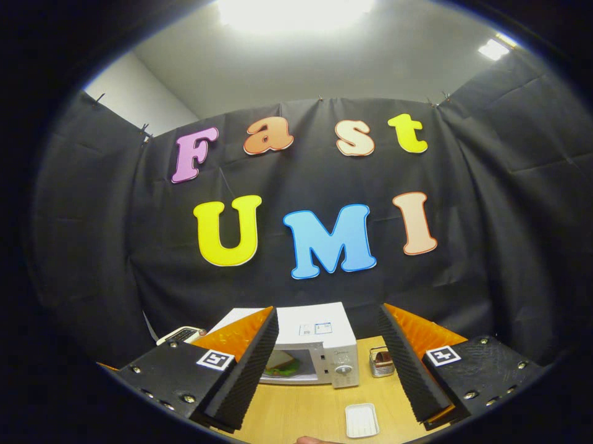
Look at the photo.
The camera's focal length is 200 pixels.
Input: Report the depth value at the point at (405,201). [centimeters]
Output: 77.8 cm
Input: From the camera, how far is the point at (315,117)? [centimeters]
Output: 85.8 cm
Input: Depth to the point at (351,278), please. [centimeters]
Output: 76.0 cm
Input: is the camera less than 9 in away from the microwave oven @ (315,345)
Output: no
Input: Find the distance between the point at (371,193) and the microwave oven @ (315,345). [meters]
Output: 0.693 m
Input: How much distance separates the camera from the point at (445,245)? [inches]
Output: 28.5 in
